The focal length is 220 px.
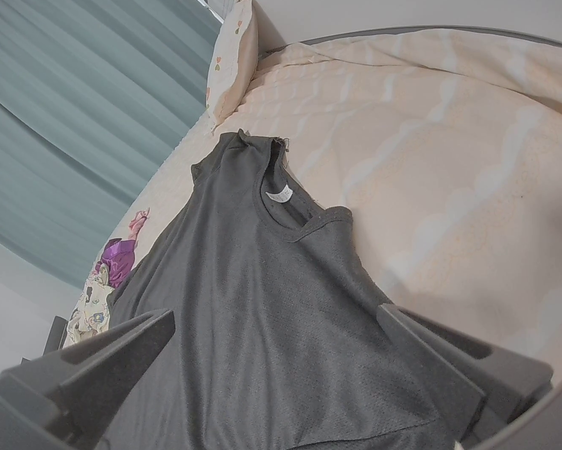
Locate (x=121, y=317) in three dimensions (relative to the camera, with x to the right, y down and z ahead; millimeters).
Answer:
(-329, 202, 380)

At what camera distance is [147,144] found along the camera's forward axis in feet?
4.727

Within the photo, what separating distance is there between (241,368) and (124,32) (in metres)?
1.855

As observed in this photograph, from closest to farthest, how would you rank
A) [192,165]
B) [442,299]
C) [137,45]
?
1. [442,299]
2. [192,165]
3. [137,45]

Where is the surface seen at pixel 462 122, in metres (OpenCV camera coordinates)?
(0.135, -0.071, 0.123)

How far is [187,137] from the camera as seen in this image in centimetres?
104.3

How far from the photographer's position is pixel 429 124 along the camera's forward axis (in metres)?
0.145

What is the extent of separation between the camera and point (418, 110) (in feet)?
0.517

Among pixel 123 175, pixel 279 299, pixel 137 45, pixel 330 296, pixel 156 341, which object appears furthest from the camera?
pixel 123 175

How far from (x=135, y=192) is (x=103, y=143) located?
0.494m

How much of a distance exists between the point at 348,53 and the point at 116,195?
6.561ft

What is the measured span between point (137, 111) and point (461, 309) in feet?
6.049

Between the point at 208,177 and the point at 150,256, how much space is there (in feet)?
0.695

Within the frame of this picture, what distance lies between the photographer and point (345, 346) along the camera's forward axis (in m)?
0.117

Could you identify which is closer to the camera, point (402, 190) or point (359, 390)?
point (359, 390)

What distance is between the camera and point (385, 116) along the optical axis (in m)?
0.181

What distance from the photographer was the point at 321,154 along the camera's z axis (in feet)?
0.730

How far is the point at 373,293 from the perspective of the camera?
11.7 centimetres

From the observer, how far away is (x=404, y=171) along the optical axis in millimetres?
145

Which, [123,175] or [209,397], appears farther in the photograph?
[123,175]

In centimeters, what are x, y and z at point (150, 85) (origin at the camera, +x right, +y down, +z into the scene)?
(-91.2, -96.0, 119.8)

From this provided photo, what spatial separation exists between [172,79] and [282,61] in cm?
115.7
